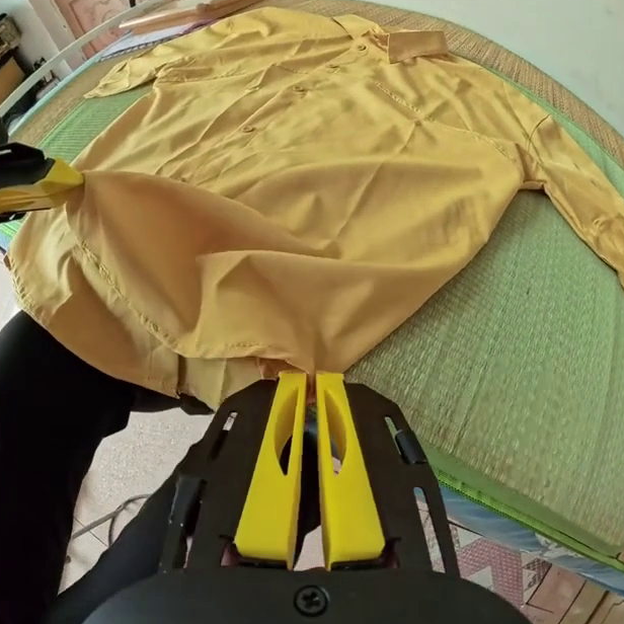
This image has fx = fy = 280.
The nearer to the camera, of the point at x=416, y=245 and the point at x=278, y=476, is the point at x=278, y=476.
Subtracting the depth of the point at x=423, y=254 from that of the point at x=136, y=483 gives eighteen inches.
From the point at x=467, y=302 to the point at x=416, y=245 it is three inches.
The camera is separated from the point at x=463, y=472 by seven inches.
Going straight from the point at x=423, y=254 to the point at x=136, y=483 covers forty inches.
